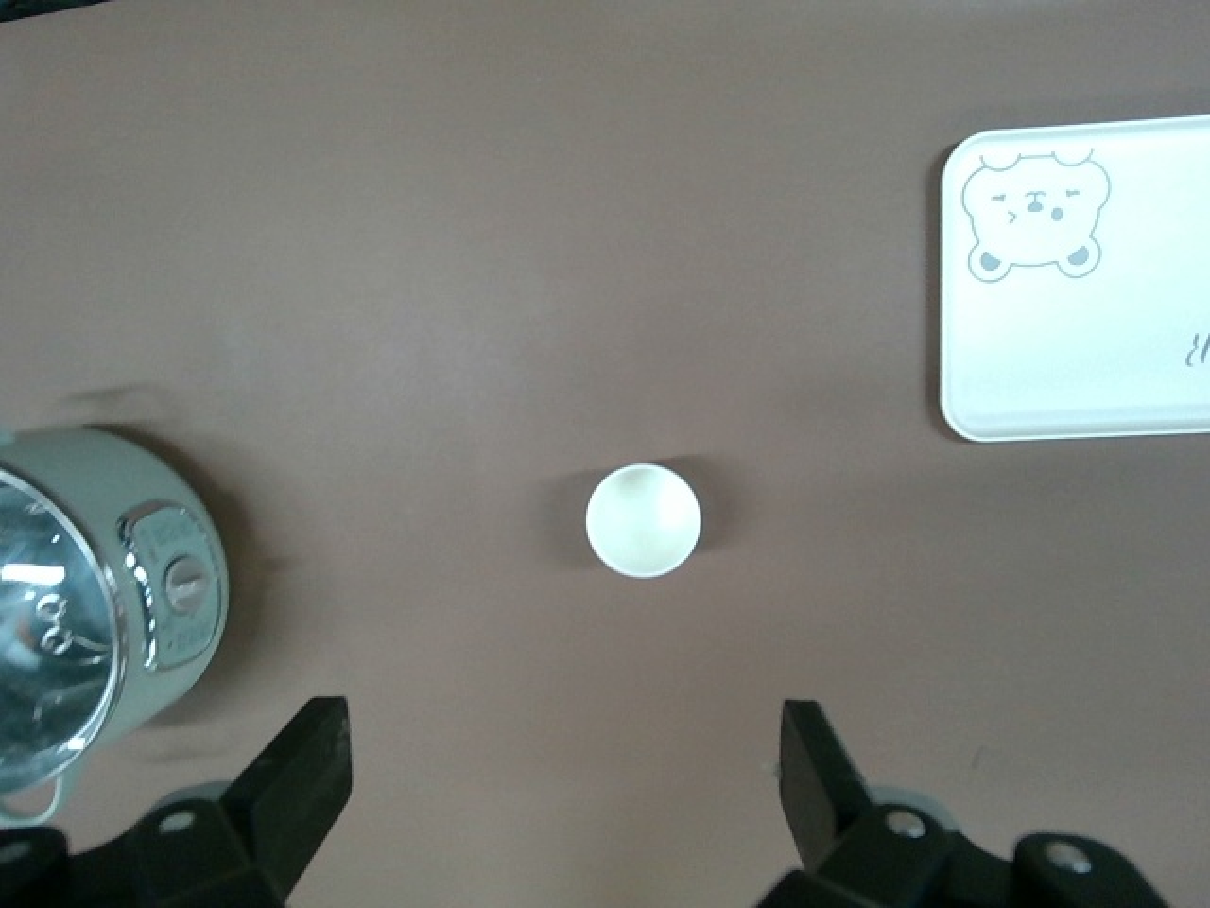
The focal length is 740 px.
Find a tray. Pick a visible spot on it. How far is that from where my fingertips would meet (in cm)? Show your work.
Where the fingertips would meet: pixel (565, 739), depth: about 16.4 cm
Tray: pixel (1078, 286), depth: about 53.1 cm
Forward = object depth - fingertip depth = 53.1 - 16.4 = 36.7 cm
Right of the fingertips: about 35.2 cm
Down from the fingertips: about -19.1 cm
Straight-line distance = sqrt(forward^2 + right^2 + down^2) = sqrt(36.7^2 + 35.2^2 + (-19.1)^2) = 54.3 cm
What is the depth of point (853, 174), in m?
0.534
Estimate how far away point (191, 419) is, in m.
0.596
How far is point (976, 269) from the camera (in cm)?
53.4
